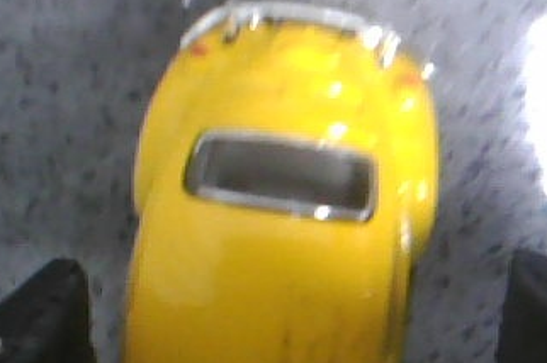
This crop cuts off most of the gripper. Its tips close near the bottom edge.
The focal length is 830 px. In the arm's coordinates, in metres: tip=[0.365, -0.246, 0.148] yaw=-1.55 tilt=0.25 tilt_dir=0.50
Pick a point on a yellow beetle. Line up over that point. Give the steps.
Yellow beetle: pixel (284, 187)
Going straight down, the gripper lands at: (285, 356)
Offset right in the image: about 0.000 m
Offset up in the image: about 0.026 m
Image right, in the arm's axes = (cos(yaw), sin(yaw)) = (cos(-1.55), sin(-1.55)) = (0.021, -1.000)
Image up, in the arm's axes = (-sin(yaw), cos(yaw)) = (1.000, 0.021)
Move = offset right * image right + offset up * image up = 0.000 * (0.021, -1.000) + 0.026 * (1.000, 0.021) = (0.026, 0.001) m
Goal = tip + move = (0.365, -0.246) + (0.026, 0.001) = (0.391, -0.245) m
Length of the move = sqrt(0.026^2 + 0.001^2) = 0.026 m
Already lined up (within 0.02 m)? 0.026 >= 0.02, so no
